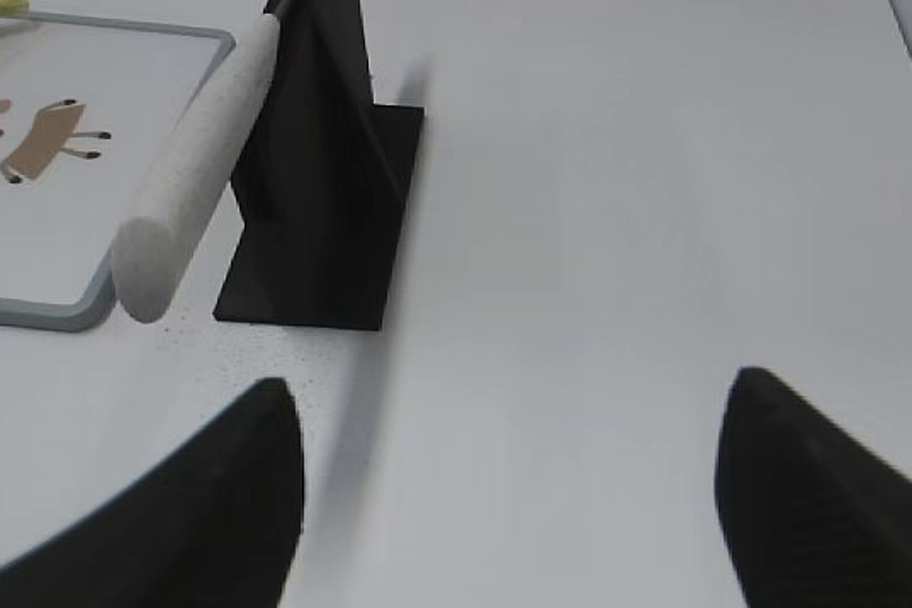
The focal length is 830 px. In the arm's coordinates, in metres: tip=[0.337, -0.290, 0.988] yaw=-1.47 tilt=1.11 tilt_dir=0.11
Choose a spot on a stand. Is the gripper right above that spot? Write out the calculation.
Stand: at (326, 145)
Going straight down, the gripper lands: below the picture
Gap right in the picture ≈ -0.084 m
Gap up in the picture ≈ 0.230 m
Picture right, in the arm's axes = (cos(yaw), sin(yaw)) = (cos(-1.47), sin(-1.47)) = (0.101, -0.995)
Picture up, in the arm's axes = (-sin(yaw), cos(yaw)) = (0.995, 0.101)
Move = gap right × picture right + gap up × picture up = -0.084 × (0.101, -0.995) + 0.230 × (0.995, 0.101) = (0.220, 0.107) m
Goal = tip + move = (0.337, -0.290) + (0.220, 0.107) = (0.557, -0.183) m
Distance to move = √(0.220² + 0.107²) = 0.245 m
Lined up (within 0.02 m)? 0.245 ≥ 0.02, so no
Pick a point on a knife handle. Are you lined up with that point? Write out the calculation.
Knife handle: at (191, 179)
Going straight down, the gripper lands: below the picture
Gap right in the picture ≈ -0.096 m
Gap up in the picture ≈ 0.124 m
Picture right, in the arm's axes = (cos(yaw), sin(yaw)) = (cos(-1.47), sin(-1.47)) = (0.101, -0.995)
Picture up, in the arm's axes = (-sin(yaw), cos(yaw)) = (0.995, 0.101)
Move = gap right × picture right + gap up × picture up = -0.096 × (0.101, -0.995) + 0.124 × (0.995, 0.101) = (0.114, 0.108) m
Goal = tip + move = (0.337, -0.290) + (0.114, 0.108) = (0.451, -0.182) m
Distance to move = √(0.114² + 0.108²) = 0.157 m
Lined up (within 0.02 m)? 0.157 ≥ 0.02, so no
